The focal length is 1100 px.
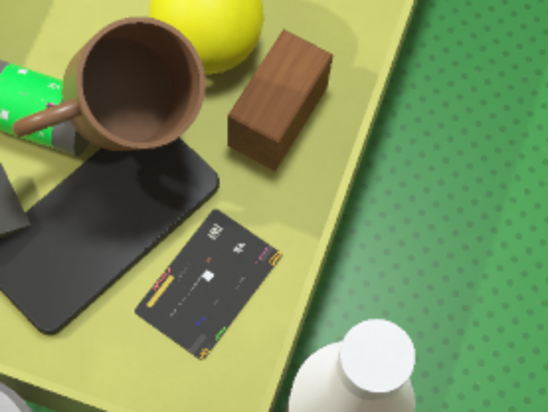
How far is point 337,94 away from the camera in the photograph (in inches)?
29.06

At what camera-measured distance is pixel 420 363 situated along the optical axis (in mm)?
676

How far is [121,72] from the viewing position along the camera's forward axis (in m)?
0.681

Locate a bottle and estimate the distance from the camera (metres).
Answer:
[6,98], 0.683 metres

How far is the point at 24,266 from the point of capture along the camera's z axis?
678mm

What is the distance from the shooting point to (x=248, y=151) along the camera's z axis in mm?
709

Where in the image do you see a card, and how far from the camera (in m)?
(208, 284), 0.686 m

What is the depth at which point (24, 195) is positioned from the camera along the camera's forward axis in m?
0.704

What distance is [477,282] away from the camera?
2.286 ft
